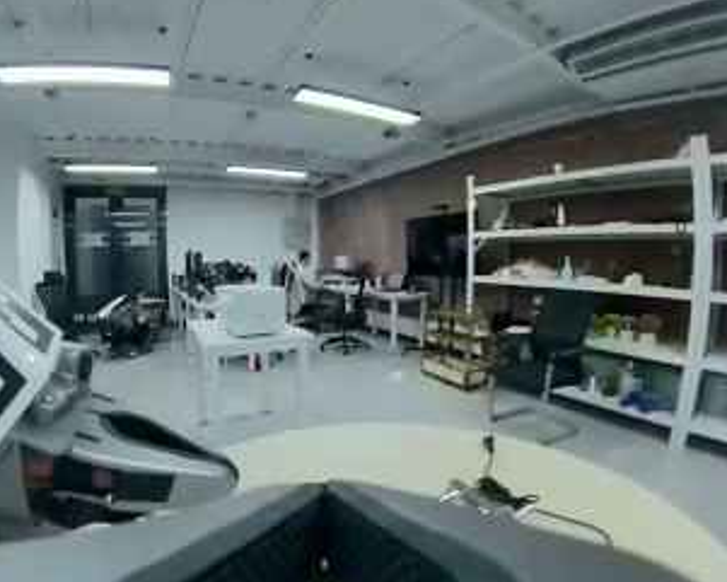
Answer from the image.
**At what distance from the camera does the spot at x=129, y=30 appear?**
1.95 m.

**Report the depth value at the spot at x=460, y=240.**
3.94 m.

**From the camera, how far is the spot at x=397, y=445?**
0.79 m.

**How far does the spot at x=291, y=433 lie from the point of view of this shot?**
0.83 m.

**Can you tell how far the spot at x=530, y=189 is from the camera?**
3.01 m.

